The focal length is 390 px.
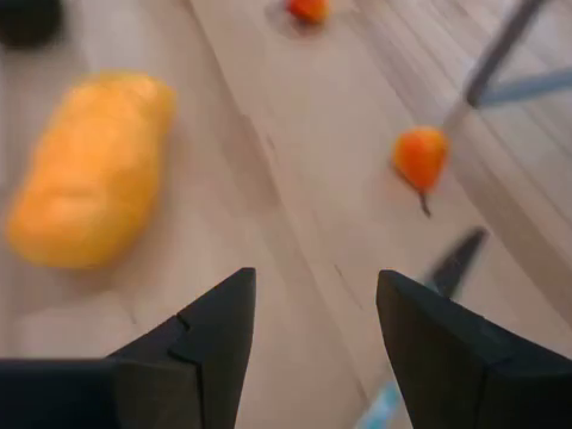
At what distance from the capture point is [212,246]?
0.202 meters

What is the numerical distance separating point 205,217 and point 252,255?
0.034m

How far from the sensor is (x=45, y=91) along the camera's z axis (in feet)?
0.812

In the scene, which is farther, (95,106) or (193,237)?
(193,237)

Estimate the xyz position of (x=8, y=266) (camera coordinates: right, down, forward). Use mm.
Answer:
(-134, 25, 187)

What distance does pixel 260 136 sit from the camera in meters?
0.244

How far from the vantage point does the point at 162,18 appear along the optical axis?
0.974 feet

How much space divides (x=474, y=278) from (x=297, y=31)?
0.730 feet

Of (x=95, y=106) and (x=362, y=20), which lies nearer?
(x=95, y=106)

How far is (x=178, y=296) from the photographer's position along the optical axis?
0.186 metres

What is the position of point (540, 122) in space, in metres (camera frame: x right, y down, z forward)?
(0.183, -0.066, 0.275)

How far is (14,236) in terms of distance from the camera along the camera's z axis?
0.152 metres

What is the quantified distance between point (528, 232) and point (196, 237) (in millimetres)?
191

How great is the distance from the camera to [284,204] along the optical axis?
0.219m

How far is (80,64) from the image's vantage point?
263 mm

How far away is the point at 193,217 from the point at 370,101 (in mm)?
147

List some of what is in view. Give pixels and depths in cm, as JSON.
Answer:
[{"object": "yellow-orange fruit", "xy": [88, 167], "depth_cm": 15.9}]

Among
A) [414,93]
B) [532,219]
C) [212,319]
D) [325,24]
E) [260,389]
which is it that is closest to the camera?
[212,319]
